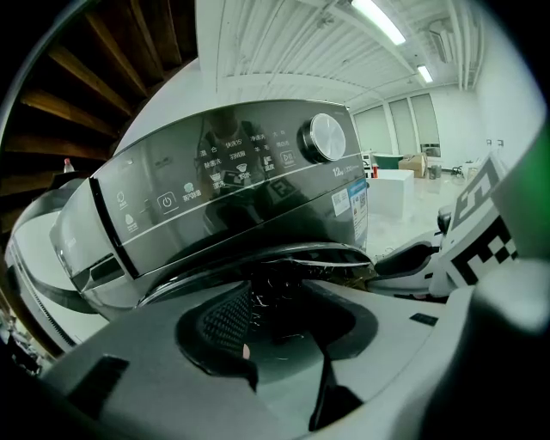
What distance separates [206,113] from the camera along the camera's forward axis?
0.107 m

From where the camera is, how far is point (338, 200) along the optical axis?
19.2 cm

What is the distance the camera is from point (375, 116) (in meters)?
3.638

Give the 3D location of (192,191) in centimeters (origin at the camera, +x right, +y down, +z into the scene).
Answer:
(-8.4, -2.8, 11.7)

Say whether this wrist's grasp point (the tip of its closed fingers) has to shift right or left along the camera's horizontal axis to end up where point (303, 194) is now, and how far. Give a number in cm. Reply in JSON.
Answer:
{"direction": "right", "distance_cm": 2.9}

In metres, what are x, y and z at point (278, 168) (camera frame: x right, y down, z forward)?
(0.004, -0.058, 0.146)

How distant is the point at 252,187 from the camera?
13.8cm

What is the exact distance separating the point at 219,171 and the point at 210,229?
6.1 centimetres

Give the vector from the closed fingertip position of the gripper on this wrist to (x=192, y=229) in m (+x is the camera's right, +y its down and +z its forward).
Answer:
(-0.096, -0.041, 0.014)

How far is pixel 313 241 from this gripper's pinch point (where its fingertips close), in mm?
89

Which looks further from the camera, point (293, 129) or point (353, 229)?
point (353, 229)

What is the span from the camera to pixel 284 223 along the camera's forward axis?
0.161m

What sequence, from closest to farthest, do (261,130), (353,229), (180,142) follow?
1. (180,142)
2. (261,130)
3. (353,229)

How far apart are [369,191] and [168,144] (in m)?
2.554

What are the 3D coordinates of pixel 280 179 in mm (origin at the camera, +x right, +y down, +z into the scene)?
(6, -46, 149)

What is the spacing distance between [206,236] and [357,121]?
6915mm

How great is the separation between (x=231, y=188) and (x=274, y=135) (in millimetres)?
80

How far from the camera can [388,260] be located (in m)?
0.153

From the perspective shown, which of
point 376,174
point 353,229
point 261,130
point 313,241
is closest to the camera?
point 261,130

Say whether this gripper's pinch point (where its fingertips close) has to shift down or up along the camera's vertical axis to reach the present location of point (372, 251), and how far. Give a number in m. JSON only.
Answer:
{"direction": "down", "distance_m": 0.346}

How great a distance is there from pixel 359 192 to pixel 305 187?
0.131m

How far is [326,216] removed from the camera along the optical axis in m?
0.186

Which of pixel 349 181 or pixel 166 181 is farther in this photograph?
pixel 349 181

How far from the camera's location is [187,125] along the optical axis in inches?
4.02

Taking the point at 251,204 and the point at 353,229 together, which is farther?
the point at 353,229

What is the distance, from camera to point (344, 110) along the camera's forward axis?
18.1 centimetres

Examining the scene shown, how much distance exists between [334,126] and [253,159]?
12.6 cm
